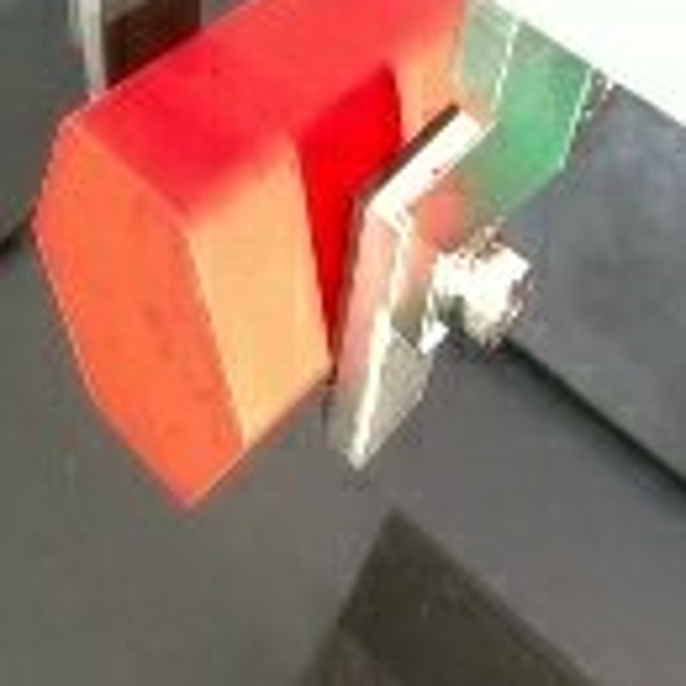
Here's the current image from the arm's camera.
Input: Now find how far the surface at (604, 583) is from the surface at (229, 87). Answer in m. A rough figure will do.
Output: around 0.29 m
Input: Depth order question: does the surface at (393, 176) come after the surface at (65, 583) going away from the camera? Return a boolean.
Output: false
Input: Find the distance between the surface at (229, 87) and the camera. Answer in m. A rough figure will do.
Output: around 0.12 m
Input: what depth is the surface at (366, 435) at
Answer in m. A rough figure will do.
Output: around 0.12 m
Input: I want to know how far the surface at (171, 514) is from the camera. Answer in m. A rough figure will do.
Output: around 0.33 m
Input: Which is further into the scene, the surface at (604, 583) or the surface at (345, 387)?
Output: the surface at (604, 583)
